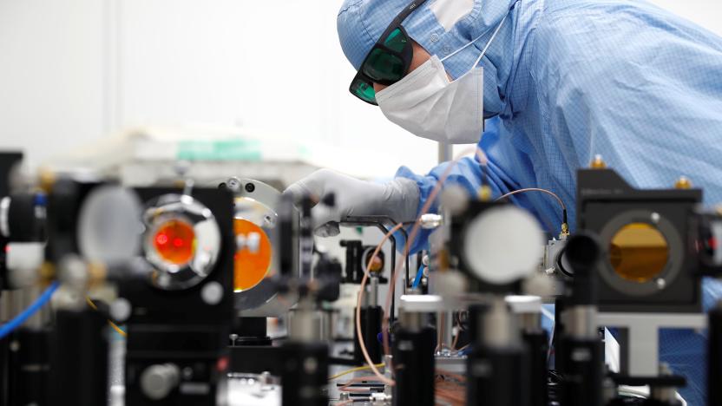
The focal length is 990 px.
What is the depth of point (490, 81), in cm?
121.0
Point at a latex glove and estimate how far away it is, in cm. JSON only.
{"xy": [355, 199], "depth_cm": 134.4}
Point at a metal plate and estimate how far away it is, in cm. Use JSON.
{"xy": [265, 218], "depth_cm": 106.5}
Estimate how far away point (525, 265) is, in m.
0.718
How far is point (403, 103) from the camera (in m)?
1.258
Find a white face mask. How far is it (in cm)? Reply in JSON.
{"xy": [438, 101], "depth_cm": 123.7}
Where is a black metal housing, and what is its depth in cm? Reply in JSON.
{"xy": [641, 207], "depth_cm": 77.2}
